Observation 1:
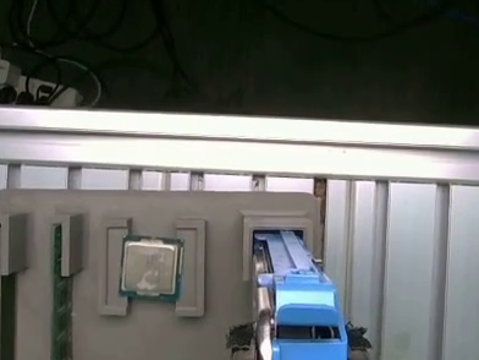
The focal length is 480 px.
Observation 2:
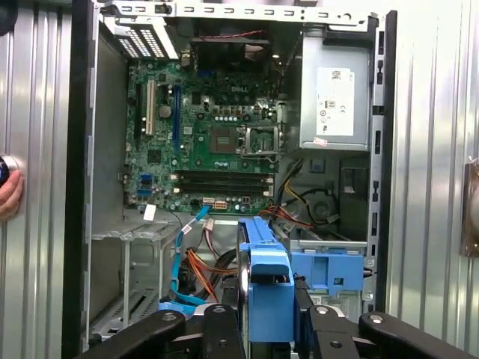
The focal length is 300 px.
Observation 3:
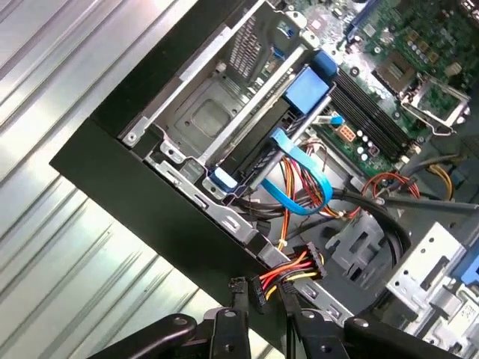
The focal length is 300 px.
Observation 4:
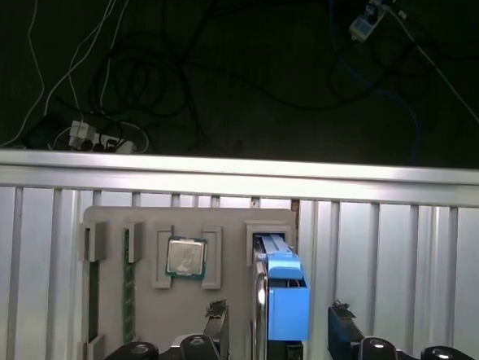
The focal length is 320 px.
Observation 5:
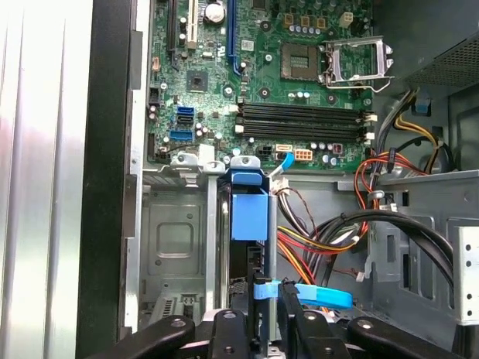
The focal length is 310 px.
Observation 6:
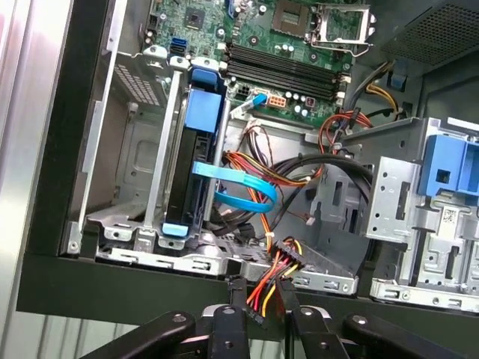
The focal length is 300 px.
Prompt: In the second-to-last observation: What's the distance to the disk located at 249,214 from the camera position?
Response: 7.0 inches

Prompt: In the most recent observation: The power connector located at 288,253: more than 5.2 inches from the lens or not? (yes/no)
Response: yes

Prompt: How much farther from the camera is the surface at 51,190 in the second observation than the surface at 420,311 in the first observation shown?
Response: 7.3 inches

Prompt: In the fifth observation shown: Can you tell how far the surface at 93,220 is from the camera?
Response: 5.8 inches

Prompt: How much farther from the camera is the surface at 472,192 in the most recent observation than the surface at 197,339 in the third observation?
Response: 4.6 inches

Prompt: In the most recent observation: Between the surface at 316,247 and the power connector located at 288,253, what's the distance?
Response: 7.4 inches

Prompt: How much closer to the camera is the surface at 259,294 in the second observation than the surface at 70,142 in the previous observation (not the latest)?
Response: 7.2 inches

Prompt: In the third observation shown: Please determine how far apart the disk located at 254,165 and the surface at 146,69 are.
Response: 3.6 inches

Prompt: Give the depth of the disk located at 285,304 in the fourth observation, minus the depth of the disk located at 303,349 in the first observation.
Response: 1.0 inches

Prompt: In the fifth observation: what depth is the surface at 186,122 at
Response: 12.3 inches

